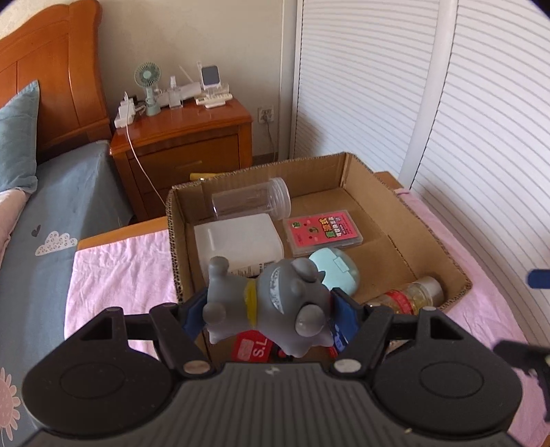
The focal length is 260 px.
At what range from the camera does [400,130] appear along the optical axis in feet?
2.03

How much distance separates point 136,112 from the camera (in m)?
0.82

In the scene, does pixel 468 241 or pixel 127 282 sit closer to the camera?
pixel 127 282

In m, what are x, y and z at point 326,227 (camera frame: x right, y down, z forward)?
(0.065, -0.003, 0.304)

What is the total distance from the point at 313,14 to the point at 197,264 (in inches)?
41.51

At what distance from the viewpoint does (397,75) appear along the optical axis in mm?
543

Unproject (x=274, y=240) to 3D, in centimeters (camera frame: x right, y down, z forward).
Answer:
(0.2, 1.0, 25.4)

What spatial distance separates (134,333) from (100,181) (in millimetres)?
700

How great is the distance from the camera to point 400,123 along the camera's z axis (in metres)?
0.61

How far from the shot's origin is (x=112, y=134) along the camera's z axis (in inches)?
30.33

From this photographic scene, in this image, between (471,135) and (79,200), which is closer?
(471,135)

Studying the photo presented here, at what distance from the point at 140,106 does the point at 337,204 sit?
866 millimetres

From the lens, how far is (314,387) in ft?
0.17

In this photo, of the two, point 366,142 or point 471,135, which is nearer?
point 471,135

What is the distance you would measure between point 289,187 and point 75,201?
1.826ft

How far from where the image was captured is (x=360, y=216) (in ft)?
1.10

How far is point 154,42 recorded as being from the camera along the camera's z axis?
74.7 centimetres

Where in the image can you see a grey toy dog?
[268, 303]
